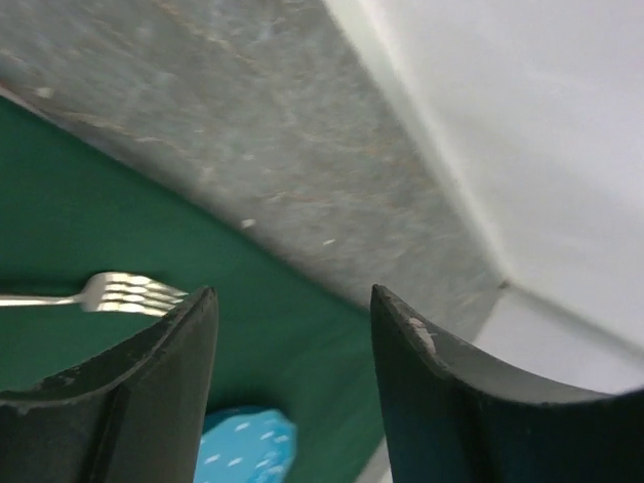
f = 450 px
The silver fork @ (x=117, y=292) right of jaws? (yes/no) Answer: No.
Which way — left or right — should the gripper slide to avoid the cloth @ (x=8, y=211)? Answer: Right.
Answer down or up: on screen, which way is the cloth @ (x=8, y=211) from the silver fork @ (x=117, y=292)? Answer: Up.
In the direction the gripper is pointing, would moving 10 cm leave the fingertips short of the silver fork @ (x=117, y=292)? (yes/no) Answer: No.
